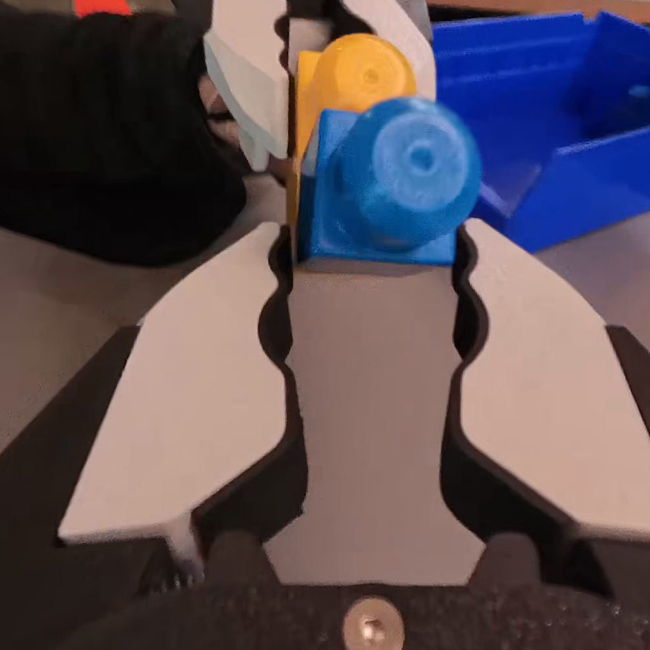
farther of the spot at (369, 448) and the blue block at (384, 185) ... the spot at (369, 448)
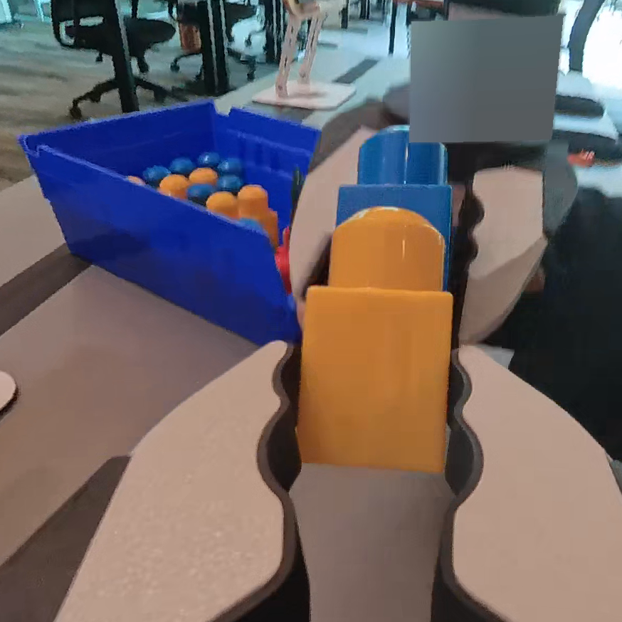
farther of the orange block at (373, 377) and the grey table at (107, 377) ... the grey table
